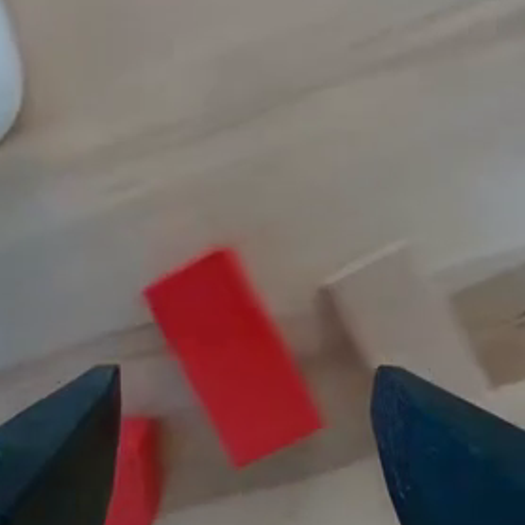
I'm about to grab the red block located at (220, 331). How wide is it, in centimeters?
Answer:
My estimate is 3.0 centimeters.
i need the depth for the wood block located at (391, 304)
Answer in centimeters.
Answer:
20.1 centimeters or so.
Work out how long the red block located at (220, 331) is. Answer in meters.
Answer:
Maybe 0.062 meters.
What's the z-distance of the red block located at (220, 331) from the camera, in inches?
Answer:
Roughly 7.2 inches.
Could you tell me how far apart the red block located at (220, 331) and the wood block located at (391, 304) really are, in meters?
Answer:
Close to 0.060 meters.
